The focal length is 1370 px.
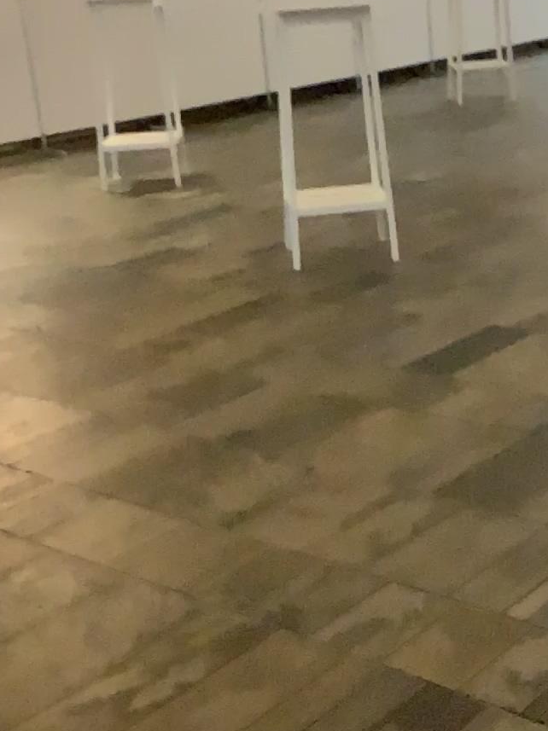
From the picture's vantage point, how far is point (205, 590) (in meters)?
3.26

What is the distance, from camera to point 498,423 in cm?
405

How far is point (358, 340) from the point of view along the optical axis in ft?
16.1

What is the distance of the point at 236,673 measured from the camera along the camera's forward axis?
290 centimetres

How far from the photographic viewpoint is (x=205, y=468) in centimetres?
396

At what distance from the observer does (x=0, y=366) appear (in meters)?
5.04

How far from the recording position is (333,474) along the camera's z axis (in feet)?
12.5
